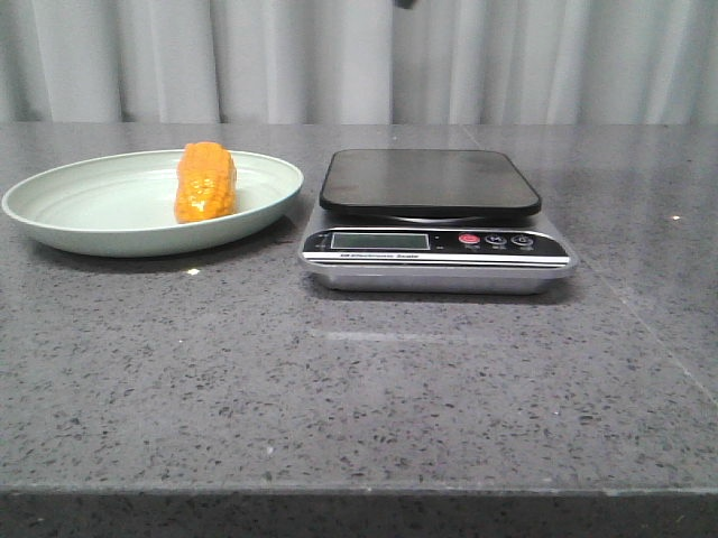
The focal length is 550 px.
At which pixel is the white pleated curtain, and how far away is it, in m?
(63, 62), 0.731 m
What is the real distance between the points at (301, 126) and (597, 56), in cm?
44.1
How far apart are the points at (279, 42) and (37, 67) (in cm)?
37.3
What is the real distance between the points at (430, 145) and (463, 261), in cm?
58.3
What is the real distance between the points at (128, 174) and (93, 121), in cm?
36.8
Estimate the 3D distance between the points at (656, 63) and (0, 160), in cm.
92.8
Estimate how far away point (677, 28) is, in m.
0.714
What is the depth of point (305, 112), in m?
0.794
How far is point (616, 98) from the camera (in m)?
0.812
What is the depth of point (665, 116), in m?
0.755
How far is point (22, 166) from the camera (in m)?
0.801
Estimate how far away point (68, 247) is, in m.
0.313
